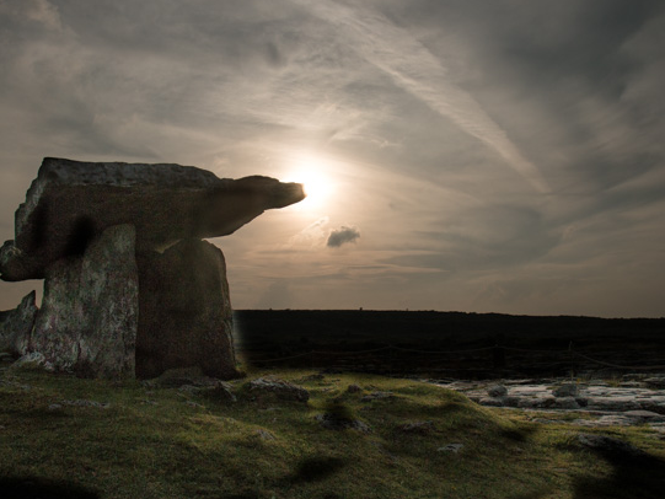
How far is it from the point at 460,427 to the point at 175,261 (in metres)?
10.3

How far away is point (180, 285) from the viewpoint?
1803 centimetres

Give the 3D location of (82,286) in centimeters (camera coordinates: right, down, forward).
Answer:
(-712, 107, 1551)

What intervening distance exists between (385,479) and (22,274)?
568 inches

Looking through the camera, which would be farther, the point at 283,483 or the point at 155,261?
the point at 155,261

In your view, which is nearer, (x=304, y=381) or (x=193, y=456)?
(x=193, y=456)

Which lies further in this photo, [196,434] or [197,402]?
[197,402]

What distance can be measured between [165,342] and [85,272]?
11.4ft

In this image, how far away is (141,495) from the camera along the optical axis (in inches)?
294

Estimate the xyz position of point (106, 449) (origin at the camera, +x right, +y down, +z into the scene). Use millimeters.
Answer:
(-3628, 3204, 8689)

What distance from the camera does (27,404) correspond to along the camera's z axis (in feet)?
33.7

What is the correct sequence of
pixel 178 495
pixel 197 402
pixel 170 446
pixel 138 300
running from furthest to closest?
pixel 138 300 → pixel 197 402 → pixel 170 446 → pixel 178 495

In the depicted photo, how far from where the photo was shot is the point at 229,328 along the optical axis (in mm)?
18212

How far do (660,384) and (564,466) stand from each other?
15568 millimetres

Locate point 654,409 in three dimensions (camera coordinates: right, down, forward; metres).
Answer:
(10.00, 5.01, 17.84)

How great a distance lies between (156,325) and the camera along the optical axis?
17577 mm

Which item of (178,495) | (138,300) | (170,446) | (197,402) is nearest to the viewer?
(178,495)

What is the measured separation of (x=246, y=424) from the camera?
1098 centimetres

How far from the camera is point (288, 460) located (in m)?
9.54

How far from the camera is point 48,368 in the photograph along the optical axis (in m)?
14.8

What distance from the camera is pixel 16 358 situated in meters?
17.4

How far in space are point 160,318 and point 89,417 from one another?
25.6 ft

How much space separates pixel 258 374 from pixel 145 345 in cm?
420
